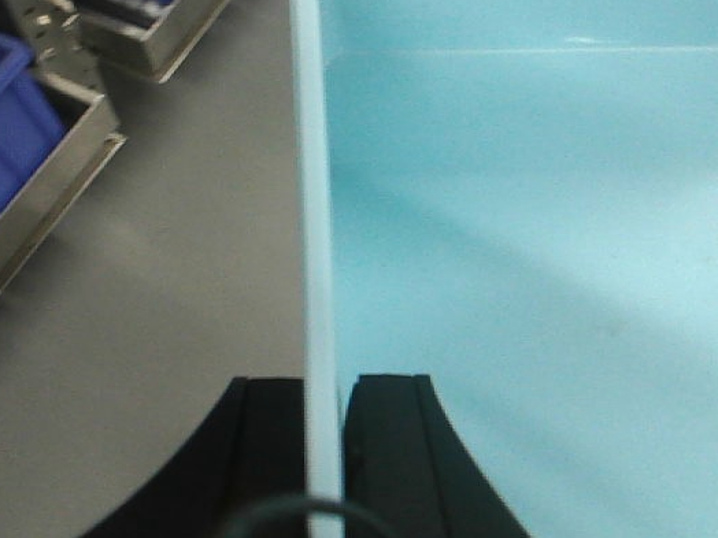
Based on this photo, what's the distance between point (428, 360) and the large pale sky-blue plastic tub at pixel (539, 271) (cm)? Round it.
That's roughly 4 cm.
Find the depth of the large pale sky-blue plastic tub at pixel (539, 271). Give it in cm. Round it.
I'd estimate 20 cm.
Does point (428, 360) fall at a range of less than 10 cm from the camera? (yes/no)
no
